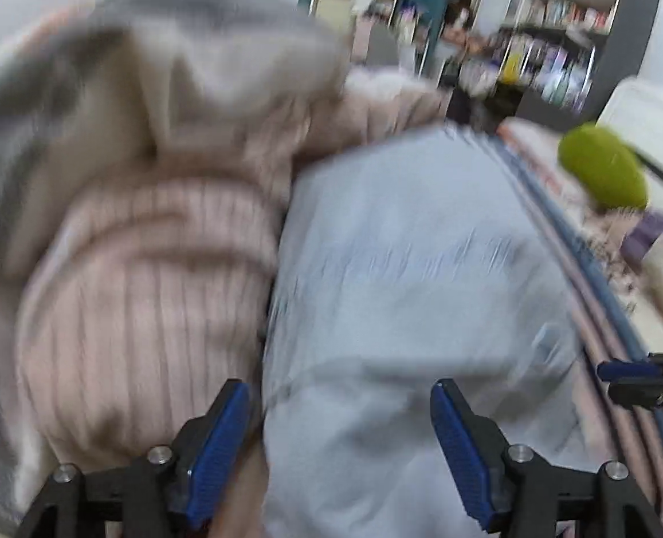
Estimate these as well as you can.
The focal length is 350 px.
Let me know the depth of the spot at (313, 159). 62.9cm or so.
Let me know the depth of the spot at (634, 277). 61.0cm or so.
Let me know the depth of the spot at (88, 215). 15.2cm or so.
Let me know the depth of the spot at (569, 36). 132.2cm or so.
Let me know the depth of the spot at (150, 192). 18.3cm or so.
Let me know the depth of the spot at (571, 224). 76.4cm or so.
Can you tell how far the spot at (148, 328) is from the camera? The camera is 15.3cm from the spot at (148, 328).
